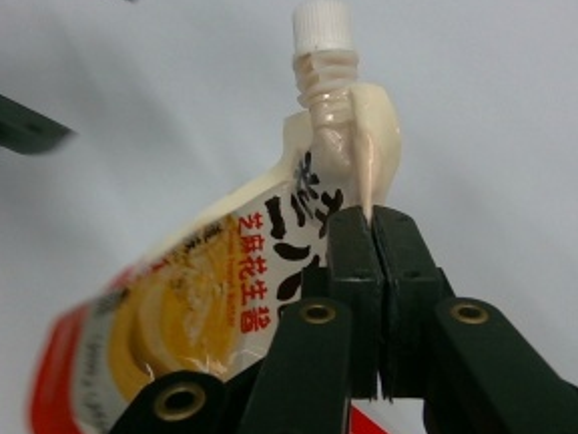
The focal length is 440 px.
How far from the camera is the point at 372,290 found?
0.077 metres

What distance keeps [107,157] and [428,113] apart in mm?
179

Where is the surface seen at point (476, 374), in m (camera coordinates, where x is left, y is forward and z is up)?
(-0.024, 0.055, -0.020)

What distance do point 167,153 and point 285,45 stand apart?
4.18 inches

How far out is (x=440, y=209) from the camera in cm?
21.4

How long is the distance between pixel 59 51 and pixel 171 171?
0.123 meters

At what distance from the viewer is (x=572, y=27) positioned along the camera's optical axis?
0.280 meters

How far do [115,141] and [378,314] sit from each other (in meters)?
0.208

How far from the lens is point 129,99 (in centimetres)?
26.0

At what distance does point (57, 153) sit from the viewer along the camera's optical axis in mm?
241

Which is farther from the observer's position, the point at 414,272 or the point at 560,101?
the point at 560,101

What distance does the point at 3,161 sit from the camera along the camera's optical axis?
24.0 centimetres

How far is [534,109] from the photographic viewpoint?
0.244m

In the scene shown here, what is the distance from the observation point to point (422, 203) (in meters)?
0.216

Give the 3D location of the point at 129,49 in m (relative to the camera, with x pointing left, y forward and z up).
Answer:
(0.099, 0.281, 0.105)

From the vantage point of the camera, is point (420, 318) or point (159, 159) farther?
point (159, 159)

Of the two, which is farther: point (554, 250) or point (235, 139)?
point (235, 139)
